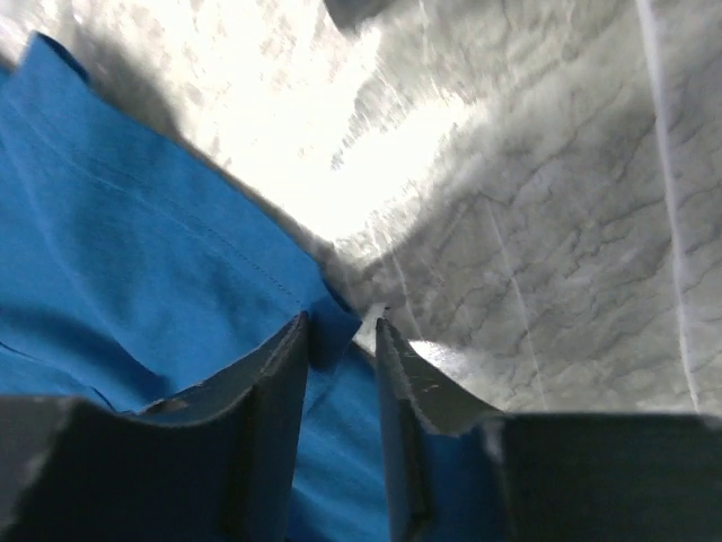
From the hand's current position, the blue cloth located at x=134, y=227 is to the left.
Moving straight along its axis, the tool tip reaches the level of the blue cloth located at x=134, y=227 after 31 millimetres.
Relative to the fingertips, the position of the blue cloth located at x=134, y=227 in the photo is higher.
